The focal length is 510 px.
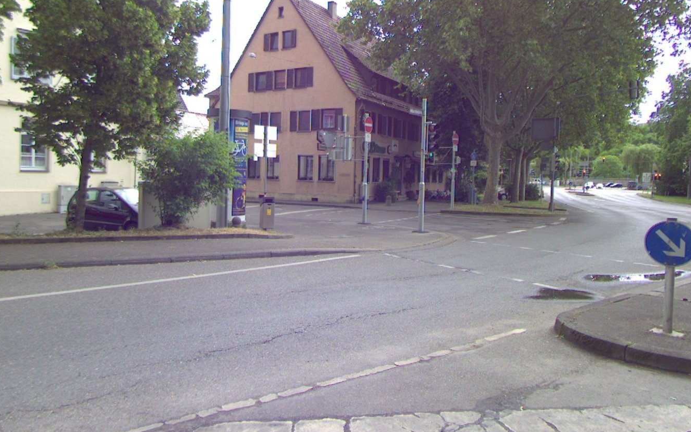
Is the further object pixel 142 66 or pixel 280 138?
pixel 280 138

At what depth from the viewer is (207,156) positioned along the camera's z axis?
11.7 meters

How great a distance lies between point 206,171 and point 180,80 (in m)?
2.19

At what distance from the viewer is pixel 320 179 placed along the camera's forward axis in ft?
110

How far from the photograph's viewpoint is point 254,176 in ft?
118

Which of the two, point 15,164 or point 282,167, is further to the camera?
point 282,167

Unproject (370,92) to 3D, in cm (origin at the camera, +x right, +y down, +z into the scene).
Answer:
(161, -802, 3421)

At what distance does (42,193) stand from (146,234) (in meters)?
14.3

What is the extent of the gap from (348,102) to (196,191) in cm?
2156

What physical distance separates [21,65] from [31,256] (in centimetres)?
642

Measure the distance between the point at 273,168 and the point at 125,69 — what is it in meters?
31.3

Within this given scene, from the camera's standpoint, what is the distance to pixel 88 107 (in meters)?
11.0

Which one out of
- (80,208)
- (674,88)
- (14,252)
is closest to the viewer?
(14,252)

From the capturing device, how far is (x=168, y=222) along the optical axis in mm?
11741

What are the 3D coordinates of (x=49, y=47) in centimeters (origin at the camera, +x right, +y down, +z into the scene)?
(-594, -324, 958)

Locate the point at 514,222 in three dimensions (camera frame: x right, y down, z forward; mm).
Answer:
(6555, 210, 20675)

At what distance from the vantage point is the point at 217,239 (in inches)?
416

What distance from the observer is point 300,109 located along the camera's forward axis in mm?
34120

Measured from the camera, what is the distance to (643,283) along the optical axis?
336 inches

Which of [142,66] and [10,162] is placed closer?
[142,66]

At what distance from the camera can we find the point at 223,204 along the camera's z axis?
14.5 meters

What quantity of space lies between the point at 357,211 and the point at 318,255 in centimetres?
1394

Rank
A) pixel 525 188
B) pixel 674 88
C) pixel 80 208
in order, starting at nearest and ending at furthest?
pixel 80 208 → pixel 525 188 → pixel 674 88
